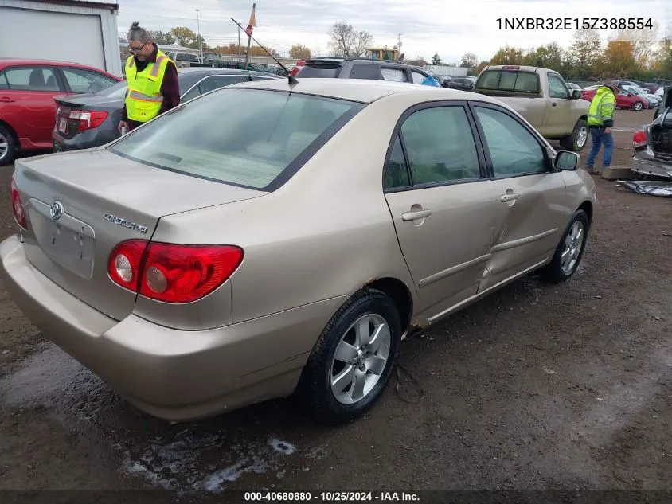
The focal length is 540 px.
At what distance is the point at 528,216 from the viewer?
373cm

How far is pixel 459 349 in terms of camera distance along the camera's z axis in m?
3.56

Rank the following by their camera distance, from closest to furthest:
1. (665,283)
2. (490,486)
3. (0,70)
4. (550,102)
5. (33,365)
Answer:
(490,486) → (33,365) → (665,283) → (0,70) → (550,102)

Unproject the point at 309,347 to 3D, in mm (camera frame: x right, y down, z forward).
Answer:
(-114, 408, 2324)

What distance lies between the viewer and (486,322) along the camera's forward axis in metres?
3.99

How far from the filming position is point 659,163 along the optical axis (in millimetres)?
8652

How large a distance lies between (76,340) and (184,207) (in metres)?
0.72

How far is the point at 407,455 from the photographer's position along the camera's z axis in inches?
100

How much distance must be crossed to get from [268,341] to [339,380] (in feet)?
1.98

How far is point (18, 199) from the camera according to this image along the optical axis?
262 cm

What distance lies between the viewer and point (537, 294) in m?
4.54

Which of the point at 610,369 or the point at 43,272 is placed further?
the point at 610,369

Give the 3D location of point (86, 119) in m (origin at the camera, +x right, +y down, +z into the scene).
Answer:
(-2.87, -1.52, 6.26)

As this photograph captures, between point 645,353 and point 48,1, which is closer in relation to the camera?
point 645,353

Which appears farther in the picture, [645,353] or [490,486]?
[645,353]

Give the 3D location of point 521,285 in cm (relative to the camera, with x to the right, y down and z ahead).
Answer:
(160, 29, 472)

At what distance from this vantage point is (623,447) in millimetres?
2689

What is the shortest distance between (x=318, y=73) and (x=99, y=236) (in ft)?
24.9

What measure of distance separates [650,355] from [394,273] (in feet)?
6.96

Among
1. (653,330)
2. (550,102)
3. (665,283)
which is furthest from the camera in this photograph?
(550,102)

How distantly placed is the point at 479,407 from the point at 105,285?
6.55 ft

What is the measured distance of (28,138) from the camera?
8106 millimetres

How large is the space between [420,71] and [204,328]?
8911mm
